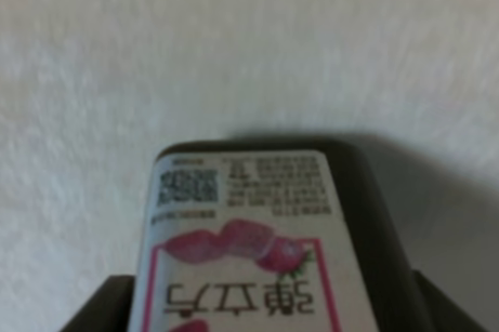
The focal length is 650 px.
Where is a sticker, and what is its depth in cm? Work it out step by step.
Pixel: (251, 319)
Edges: (136, 281), (362, 281)
Span in pixels = 362 - 136 = 226 px
Real span ≈ 3.2 cm
Distance from the camera = focal length · real span / span in pixels = 650 · 3.2 / 226 = 9.2 cm
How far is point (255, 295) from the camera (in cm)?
9.0
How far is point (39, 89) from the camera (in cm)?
14.3
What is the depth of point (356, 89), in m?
0.127
